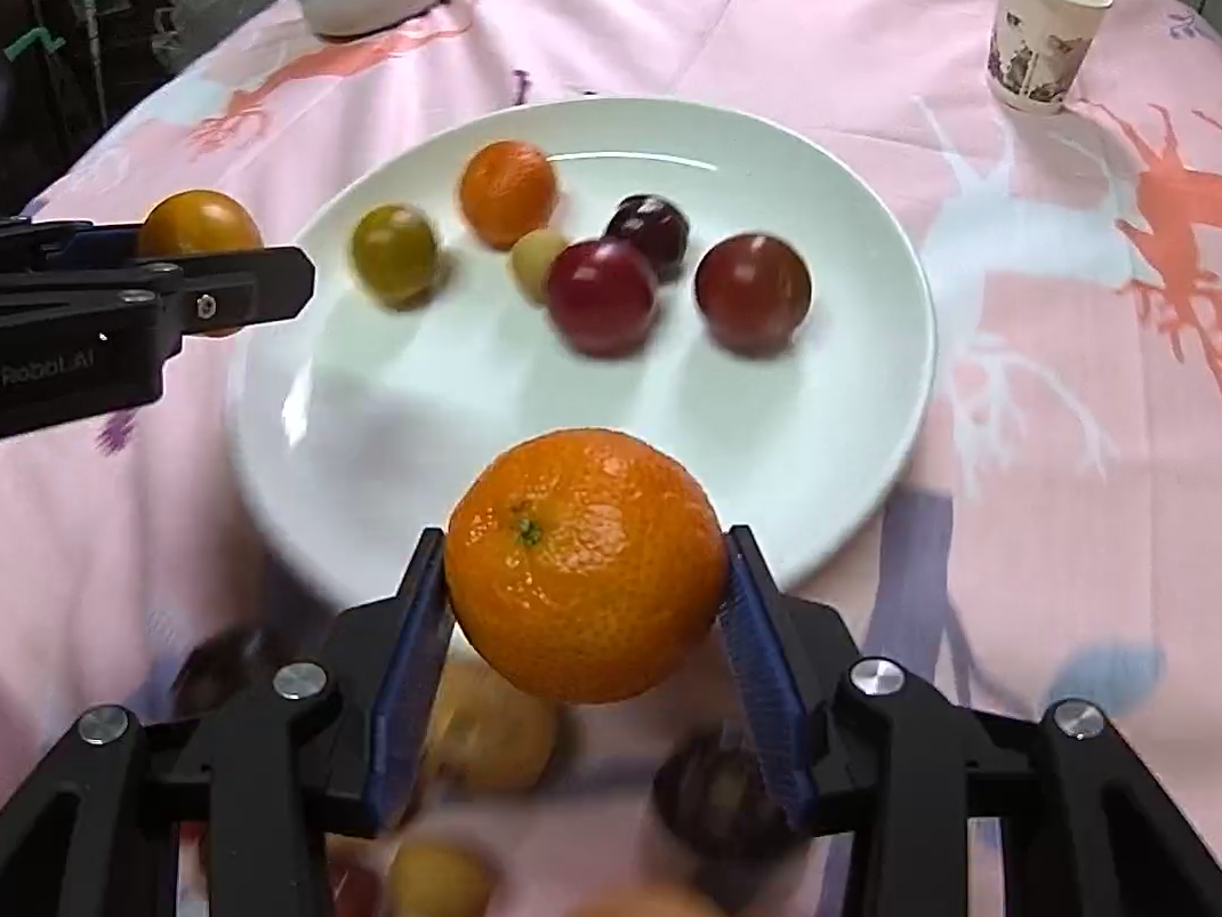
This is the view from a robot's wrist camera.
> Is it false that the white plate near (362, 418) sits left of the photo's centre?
no
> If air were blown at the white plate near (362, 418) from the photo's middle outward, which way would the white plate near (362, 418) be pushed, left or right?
left
